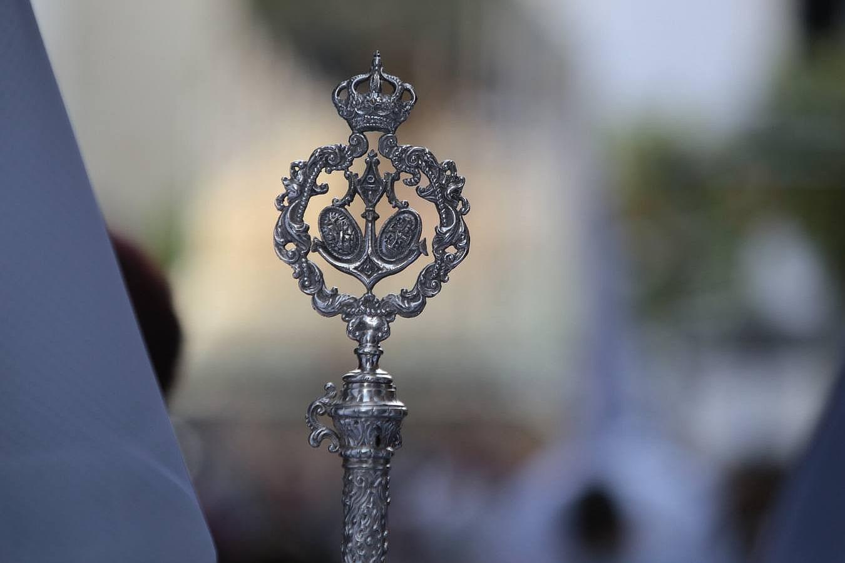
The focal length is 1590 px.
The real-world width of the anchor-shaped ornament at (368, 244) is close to 7.3 cm.
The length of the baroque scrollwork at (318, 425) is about 4.7 cm.
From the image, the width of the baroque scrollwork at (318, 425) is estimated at 2.4 cm.
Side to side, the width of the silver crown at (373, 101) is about 6.0 cm.
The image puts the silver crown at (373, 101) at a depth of 113.1 cm.
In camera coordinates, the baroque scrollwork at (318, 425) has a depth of 113.0 cm.
